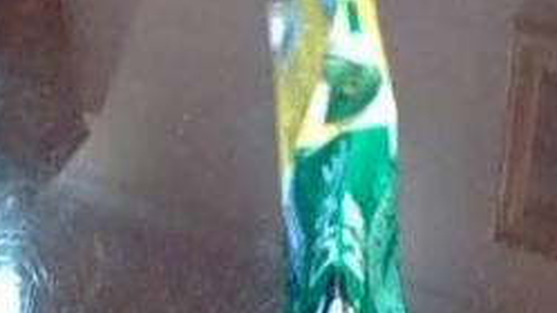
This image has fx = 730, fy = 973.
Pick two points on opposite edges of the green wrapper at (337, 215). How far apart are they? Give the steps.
True span ≈ 3.8 cm
Edge pixels: (283, 217), (397, 213)
Span in pixels = √((397 − 283)² + (217 − 213)²) = 114 px
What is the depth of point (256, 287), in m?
0.283
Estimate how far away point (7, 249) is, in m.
0.303
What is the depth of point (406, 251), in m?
0.293
